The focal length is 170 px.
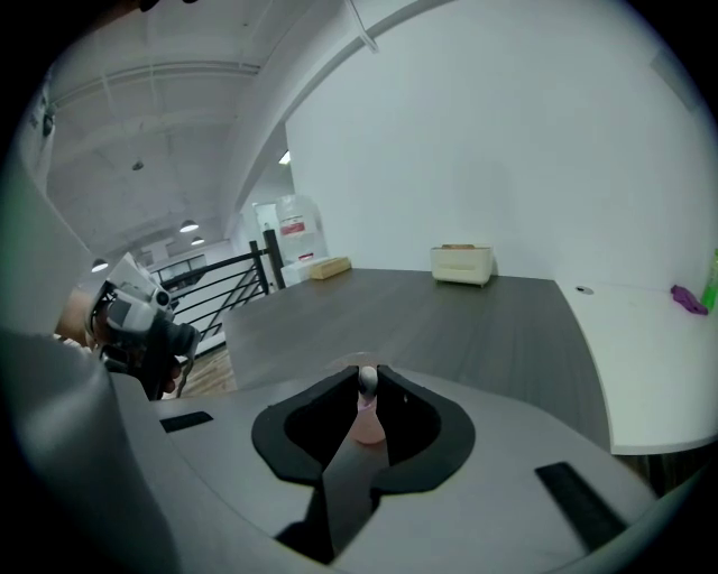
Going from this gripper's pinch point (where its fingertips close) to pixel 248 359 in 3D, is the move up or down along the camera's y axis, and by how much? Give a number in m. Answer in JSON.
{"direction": "down", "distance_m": 0.127}

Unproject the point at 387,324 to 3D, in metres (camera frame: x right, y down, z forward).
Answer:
(0.057, 0.100, 0.409)

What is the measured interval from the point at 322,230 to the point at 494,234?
0.948 meters

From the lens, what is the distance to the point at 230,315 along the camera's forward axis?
61.8 centimetres

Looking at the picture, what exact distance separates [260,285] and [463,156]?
243.1 cm

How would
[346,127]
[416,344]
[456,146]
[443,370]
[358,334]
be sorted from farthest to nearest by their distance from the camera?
[346,127]
[456,146]
[358,334]
[416,344]
[443,370]

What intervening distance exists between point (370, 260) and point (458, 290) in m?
0.515

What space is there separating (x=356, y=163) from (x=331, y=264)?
21.56 inches

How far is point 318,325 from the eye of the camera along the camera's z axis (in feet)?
1.502

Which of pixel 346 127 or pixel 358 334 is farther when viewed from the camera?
pixel 346 127

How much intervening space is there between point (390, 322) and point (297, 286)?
0.621 metres

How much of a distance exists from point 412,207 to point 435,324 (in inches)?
20.45

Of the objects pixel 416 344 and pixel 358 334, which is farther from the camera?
pixel 358 334

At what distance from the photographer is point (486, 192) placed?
0.468 meters

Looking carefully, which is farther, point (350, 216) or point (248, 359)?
point (350, 216)

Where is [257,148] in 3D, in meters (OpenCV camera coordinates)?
(-1.015, -1.288, 1.183)

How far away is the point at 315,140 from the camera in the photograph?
2.727 feet

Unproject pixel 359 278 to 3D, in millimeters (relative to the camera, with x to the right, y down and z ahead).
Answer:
(-24, -27, 808)

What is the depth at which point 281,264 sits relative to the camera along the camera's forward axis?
6.328 feet

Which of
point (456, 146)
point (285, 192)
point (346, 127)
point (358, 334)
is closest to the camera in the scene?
point (358, 334)

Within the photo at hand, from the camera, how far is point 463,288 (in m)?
0.515

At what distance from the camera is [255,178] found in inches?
63.60

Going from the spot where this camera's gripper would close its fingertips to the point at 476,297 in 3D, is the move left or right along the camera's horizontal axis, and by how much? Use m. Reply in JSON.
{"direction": "right", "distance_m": 0.334}

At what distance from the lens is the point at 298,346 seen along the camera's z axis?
372mm

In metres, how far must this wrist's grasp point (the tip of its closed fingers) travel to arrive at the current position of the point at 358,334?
0.289

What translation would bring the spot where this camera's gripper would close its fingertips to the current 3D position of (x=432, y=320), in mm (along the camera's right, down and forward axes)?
(171, 34, 282)

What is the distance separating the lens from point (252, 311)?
63.2 cm
